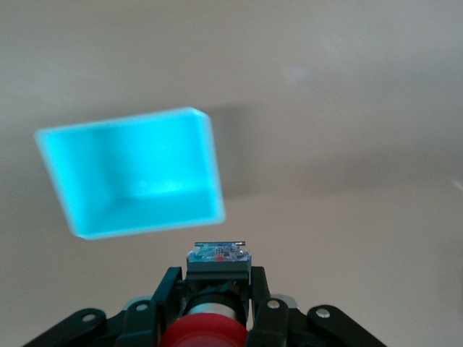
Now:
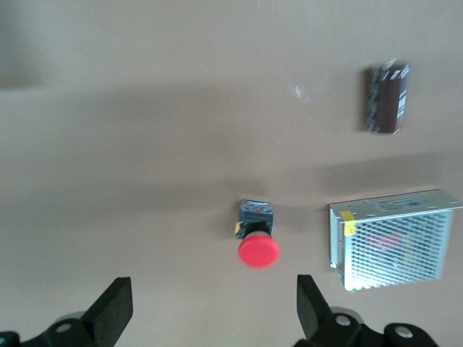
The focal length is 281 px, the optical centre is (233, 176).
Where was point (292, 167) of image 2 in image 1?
[447, 239]
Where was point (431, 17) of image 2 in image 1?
out of view
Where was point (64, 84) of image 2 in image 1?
[279, 191]
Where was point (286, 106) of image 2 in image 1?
[448, 195]
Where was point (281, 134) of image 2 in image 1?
[442, 215]
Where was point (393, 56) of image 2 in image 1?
out of view
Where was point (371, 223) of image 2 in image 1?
out of view
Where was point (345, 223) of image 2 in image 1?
out of view
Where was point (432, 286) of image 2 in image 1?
out of view
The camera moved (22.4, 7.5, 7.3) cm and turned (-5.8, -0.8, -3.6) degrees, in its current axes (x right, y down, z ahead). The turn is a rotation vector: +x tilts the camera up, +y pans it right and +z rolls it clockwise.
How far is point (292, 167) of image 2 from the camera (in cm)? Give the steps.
In image 1: (447, 239)
Lens distortion: small
Corrected for the turn = (447, 239) rotated by (5.8, 0.8, 3.6) degrees = (445, 223)
Disparity in x = 445 - 292 = 153 px
Pixels from centre = 445 - 233 = 212 px
Depth = (focal length * move right - pixels from centre * move ahead) / disparity = (281 * 22.4 - 212 * 7.3) / 153 = (6294.4 - 1547.6) / 153 = 4746.8 / 153 = 31.0 cm
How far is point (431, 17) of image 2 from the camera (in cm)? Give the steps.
In image 1: out of view, so can't triangulate
Depth by eye ~ 24.3 cm
